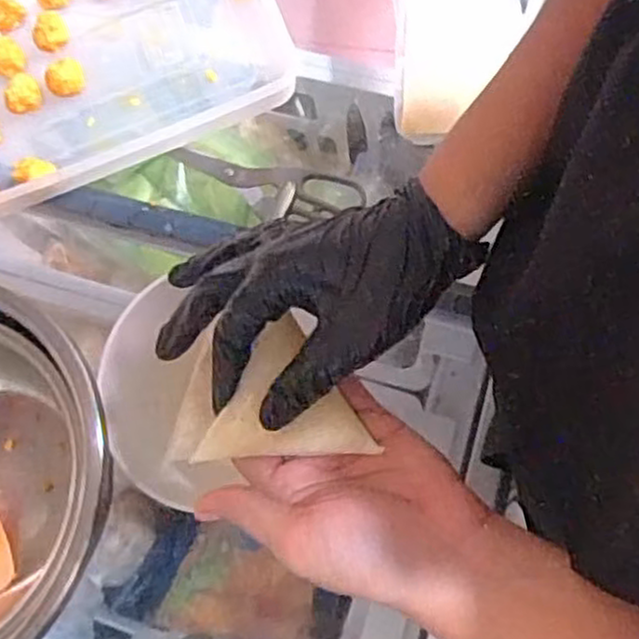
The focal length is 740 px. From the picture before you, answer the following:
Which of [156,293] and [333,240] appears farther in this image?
[156,293]

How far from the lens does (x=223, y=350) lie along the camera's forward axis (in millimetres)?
365

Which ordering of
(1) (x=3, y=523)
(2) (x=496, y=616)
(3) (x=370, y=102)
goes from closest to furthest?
(2) (x=496, y=616) → (1) (x=3, y=523) → (3) (x=370, y=102)

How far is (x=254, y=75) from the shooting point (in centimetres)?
59.1

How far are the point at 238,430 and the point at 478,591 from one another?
0.13 m

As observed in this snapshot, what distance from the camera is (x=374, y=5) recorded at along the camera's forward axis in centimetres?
75.6

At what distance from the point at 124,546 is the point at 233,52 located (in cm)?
46.1

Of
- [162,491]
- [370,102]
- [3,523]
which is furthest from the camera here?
[370,102]

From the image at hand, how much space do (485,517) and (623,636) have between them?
70 millimetres

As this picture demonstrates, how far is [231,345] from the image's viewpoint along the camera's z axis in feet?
1.19

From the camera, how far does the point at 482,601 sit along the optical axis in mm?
314

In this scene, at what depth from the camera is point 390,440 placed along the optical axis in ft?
1.20

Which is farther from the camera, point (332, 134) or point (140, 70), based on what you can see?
point (332, 134)

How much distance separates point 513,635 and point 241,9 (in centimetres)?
51.8

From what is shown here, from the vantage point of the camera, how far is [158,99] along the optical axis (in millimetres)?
596

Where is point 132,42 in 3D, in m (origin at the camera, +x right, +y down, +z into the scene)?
(-0.155, -0.231, 0.605)

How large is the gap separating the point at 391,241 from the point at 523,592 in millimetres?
159

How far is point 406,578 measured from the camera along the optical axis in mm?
317

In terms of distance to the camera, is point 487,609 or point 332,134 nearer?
point 487,609

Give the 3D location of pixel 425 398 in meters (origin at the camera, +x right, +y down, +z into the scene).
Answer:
(0.082, 0.060, 0.574)

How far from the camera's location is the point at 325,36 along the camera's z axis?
0.77m

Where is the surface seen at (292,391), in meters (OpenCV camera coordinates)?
(-0.012, 0.033, 0.352)

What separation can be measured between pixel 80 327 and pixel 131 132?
8.46 inches
